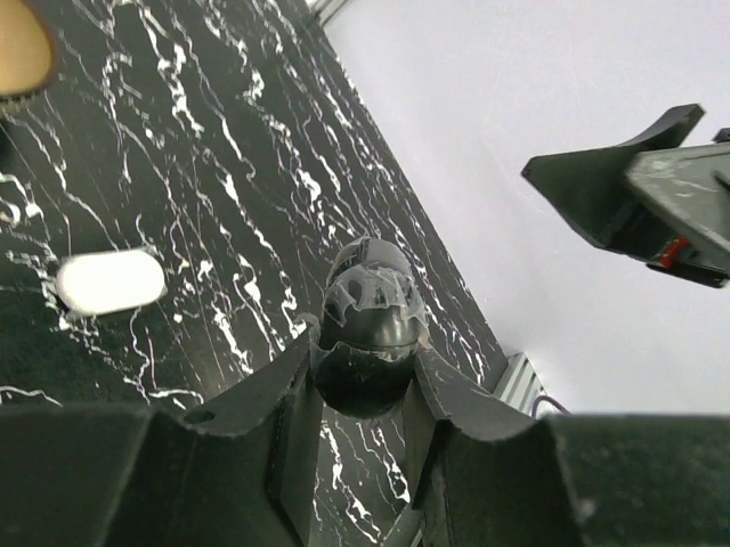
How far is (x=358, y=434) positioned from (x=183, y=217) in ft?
0.842

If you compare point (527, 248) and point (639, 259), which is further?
point (527, 248)

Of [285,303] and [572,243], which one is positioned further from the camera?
[572,243]

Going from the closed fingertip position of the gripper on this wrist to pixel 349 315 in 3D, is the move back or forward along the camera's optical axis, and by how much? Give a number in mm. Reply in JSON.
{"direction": "back", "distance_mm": 43}

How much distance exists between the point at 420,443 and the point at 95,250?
30.5cm

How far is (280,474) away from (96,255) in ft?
0.934

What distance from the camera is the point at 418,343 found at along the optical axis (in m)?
0.114

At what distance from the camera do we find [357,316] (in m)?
0.105

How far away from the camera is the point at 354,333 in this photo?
104mm

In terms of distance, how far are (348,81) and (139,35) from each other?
384 millimetres

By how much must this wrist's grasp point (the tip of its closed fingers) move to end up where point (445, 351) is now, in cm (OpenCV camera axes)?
(11.0, 8.2, 46.2)

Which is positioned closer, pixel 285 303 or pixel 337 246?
pixel 285 303

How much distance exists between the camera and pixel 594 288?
0.732 meters

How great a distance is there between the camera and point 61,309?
0.915ft

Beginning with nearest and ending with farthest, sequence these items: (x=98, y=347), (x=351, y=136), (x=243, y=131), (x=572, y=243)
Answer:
(x=98, y=347) → (x=243, y=131) → (x=351, y=136) → (x=572, y=243)

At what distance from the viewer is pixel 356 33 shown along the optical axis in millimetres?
799

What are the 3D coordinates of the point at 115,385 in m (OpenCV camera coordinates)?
(-0.162, 0.070, 0.284)

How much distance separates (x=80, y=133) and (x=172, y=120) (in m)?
0.093

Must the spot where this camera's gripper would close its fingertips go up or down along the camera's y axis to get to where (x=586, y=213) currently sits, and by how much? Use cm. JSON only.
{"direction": "up", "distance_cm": 5.8}

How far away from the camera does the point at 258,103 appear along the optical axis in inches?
20.81

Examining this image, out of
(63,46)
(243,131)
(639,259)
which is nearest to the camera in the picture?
(639,259)

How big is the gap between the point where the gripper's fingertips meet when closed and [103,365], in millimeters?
219

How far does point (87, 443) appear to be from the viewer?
0.033 metres

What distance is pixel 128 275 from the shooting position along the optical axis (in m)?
0.299

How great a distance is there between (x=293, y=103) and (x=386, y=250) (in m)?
0.518

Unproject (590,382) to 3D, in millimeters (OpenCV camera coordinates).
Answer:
(397, 186, 783)

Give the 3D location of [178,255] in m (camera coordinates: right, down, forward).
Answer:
(-0.153, -0.018, 0.360)
